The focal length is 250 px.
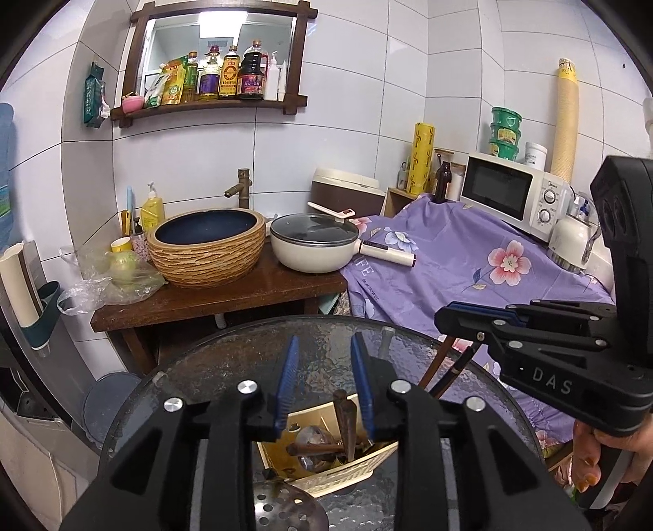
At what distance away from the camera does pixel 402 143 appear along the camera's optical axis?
115.8 cm

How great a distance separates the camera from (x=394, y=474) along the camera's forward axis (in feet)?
0.914

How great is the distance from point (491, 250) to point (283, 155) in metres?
0.905

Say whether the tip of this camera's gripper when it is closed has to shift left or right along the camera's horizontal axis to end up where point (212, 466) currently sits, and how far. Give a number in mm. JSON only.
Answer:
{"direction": "left", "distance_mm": 30}

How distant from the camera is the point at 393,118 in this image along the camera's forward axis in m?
1.064

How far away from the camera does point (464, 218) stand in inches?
34.71

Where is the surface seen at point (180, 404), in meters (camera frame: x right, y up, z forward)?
(-0.049, -0.044, 0.066)

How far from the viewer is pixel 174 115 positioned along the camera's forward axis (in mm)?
675

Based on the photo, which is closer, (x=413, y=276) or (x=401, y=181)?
(x=413, y=276)

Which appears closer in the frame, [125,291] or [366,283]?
[125,291]

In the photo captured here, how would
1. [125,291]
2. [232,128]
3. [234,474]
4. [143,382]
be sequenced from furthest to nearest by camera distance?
1. [232,128]
2. [125,291]
3. [143,382]
4. [234,474]

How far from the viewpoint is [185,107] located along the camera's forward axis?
64.0 cm

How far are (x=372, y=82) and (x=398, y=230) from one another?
767 millimetres

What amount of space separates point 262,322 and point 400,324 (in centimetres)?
42.7

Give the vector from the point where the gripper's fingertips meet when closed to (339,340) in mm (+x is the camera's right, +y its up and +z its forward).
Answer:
(31, -109, 413)

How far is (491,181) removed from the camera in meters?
0.807

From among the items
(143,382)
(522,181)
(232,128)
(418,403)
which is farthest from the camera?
(232,128)

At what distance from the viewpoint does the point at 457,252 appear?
2.824 feet

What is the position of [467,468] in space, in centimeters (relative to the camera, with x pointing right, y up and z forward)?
(4.2, -5.7, 4.8)

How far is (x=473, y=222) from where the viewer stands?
0.847m

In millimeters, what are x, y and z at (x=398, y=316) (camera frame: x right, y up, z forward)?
(229, -130, 763)

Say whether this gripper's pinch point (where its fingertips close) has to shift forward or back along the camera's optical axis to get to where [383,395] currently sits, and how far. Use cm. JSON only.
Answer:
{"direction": "back", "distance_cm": 5.1}

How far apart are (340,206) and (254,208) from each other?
37.7cm

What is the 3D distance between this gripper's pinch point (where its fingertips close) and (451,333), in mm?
81

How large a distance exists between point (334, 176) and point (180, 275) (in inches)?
25.21

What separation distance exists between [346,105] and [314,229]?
26.08 inches
